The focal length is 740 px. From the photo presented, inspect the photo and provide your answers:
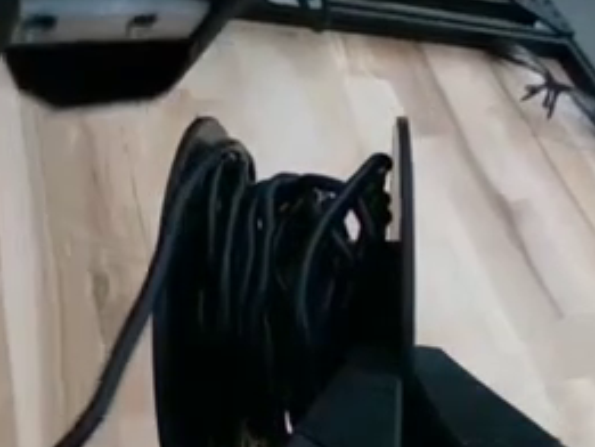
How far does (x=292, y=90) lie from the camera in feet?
1.869

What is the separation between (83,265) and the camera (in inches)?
16.09

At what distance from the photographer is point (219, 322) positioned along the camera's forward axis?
120 millimetres

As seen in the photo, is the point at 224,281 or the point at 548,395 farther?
the point at 548,395

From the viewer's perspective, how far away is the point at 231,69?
56.0 cm

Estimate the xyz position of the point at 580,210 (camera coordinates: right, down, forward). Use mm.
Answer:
(232, -10, 594)

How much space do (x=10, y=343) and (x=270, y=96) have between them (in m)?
0.270

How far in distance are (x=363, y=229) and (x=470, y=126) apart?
0.522 m

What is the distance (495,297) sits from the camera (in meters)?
0.499

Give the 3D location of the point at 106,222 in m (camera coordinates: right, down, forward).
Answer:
(-0.110, 0.000, 0.432)

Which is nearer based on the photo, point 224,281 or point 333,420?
point 333,420

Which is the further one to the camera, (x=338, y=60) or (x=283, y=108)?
(x=338, y=60)

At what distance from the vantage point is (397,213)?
119mm

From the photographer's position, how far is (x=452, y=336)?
463 millimetres

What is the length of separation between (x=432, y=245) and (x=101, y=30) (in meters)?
0.395

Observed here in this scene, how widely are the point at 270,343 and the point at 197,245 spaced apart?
20mm

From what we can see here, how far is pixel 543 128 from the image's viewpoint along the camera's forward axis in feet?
2.140

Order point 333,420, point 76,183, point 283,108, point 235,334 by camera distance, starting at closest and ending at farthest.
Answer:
point 333,420 → point 235,334 → point 76,183 → point 283,108

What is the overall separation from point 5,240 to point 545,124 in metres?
0.470

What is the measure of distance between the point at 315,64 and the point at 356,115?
0.059 m

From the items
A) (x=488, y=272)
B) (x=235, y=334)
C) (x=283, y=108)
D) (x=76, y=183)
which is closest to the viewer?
(x=235, y=334)

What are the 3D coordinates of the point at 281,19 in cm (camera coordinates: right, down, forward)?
(-1.2, -16.7, 61.4)

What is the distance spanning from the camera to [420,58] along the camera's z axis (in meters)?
0.658
